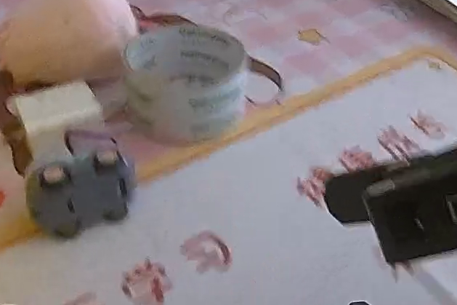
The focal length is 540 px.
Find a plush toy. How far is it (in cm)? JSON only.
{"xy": [70, 30], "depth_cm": 35.6}
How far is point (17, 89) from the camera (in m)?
0.40
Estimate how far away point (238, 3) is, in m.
0.50
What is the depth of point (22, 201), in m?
0.32
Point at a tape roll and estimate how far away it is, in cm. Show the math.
Pixel: (208, 89)
Endpoints: (125, 83), (245, 83)
Apparent size = 245 − 125 = 120 px
Actual size ≈ 7.7 cm
Depth = focal length × actual size / apparent size = 540 × 7.7 / 120 = 34.6 cm
